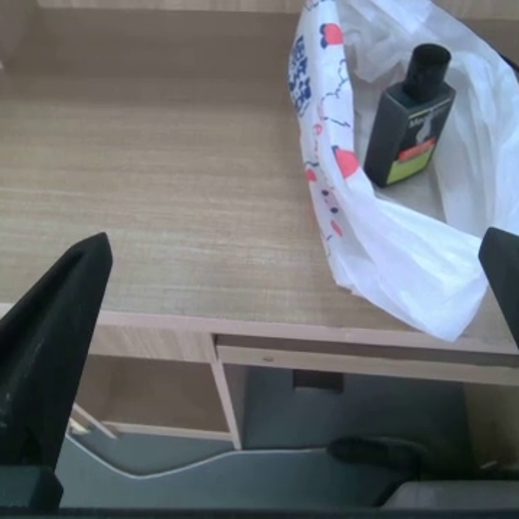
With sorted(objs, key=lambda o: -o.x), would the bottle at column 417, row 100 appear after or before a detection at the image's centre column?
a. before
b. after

a. before

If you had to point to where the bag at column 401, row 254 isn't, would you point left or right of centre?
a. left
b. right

a. left

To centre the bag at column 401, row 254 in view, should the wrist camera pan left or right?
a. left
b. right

b. right

